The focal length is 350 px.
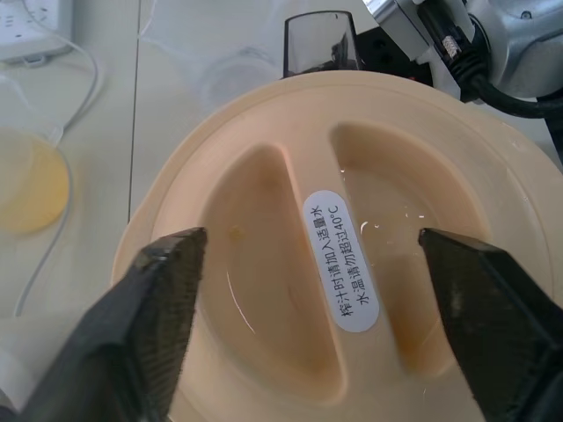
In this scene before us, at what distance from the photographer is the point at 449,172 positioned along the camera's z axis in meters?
0.108

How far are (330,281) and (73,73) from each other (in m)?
0.399

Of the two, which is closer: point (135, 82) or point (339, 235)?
point (339, 235)

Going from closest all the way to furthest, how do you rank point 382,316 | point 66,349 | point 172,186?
point 66,349
point 382,316
point 172,186

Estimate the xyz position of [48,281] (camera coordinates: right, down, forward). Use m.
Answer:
(-0.202, 0.061, 0.300)

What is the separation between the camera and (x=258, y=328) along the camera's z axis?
4.54 inches

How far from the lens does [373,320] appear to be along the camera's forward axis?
0.299 feet

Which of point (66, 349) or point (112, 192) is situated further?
point (112, 192)

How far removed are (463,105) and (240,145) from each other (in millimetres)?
76

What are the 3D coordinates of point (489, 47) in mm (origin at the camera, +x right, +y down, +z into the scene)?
(107, -84, 175)

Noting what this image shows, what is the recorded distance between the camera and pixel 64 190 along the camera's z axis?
0.324m

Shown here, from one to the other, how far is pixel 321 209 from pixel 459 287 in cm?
4.1

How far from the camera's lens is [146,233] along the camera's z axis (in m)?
0.113

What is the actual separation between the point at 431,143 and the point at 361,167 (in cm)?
2.4

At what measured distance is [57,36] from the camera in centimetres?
35.9

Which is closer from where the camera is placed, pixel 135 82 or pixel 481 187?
pixel 481 187

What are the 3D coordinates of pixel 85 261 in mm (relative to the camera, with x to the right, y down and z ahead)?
(-172, 44, 304)

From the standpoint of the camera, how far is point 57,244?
1.019 feet

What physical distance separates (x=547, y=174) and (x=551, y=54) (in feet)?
0.365

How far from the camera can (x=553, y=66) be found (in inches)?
7.02

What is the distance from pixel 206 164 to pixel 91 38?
36.8 cm

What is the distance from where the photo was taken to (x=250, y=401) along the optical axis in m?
0.097

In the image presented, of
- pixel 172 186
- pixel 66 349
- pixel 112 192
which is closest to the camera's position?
pixel 66 349
